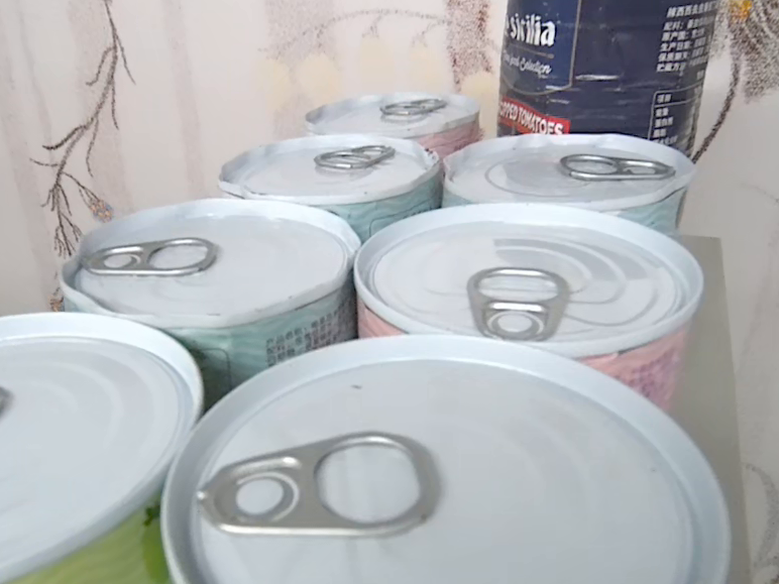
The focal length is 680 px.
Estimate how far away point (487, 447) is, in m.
0.103
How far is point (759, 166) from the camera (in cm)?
40.6
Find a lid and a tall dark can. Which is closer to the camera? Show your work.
Lid: at (570, 279), depth ≈ 15.2 cm
Tall dark can: at (610, 27), depth ≈ 22.4 cm
Depths: 15.2 < 22.4
Closer: lid
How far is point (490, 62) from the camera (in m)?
0.436
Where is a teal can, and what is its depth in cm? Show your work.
Location: (368, 179)
Edges: (220, 188), (440, 188)
Apparent size = 440 − 220 = 220 px
Actual size ≈ 7.1 cm
Distance from the camera = focal length × actual size / apparent size = 680 × 7.1 / 220 = 21.9 cm
